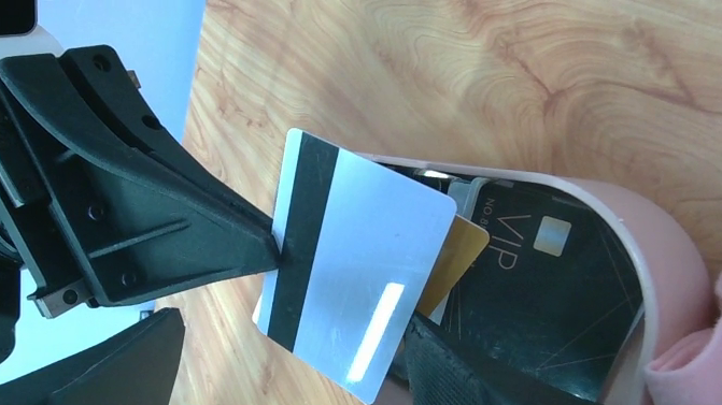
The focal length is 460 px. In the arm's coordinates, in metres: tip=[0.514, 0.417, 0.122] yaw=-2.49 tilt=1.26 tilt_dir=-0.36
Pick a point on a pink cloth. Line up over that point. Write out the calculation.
Pink cloth: pixel (708, 375)
Spot straight below the gripper: (318, 314)
Offset right in the picture ≈ 0.094 m
Offset up in the picture ≈ -0.009 m
Picture right, in the arm's axes = (cos(yaw), sin(yaw)) = (cos(-2.49), sin(-2.49)) = (-0.795, -0.606)
Picture up, in the arm's axes = (-sin(yaw), cos(yaw)) = (0.606, -0.795)
Move = offset right × picture right + offset up × picture up = 0.094 × (-0.795, -0.606) + (-0.009) × (0.606, -0.795) = (-0.080, -0.050) m
Goal = tip + move = (0.514, 0.417) + (-0.080, -0.050) = (0.434, 0.367) m
Length of the move = √((-0.080)² + (-0.050)²) = 0.094 m
Lined up already (within 0.02 m)? 0.094 ≥ 0.02, so no
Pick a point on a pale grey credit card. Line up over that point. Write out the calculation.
Pale grey credit card: pixel (363, 220)
Spot straight below the gripper: (318, 314)
Offset right in the picture ≈ 0.026 m
Offset up in the picture ≈ 0.028 m
Picture right, in the arm's axes = (cos(yaw), sin(yaw)) = (cos(-2.49), sin(-2.49)) = (-0.795, -0.606)
Picture up, in the arm's axes = (-sin(yaw), cos(yaw)) = (0.606, -0.795)
Move = offset right × picture right + offset up × picture up = 0.026 × (-0.795, -0.606) + 0.028 × (0.606, -0.795) = (-0.004, -0.038) m
Goal = tip + move = (0.514, 0.417) + (-0.004, -0.038) = (0.510, 0.379) m
Length of the move = √((-0.004)² + (-0.038)²) = 0.038 m
Lined up already (within 0.02 m)? 0.038 ≥ 0.02, so no
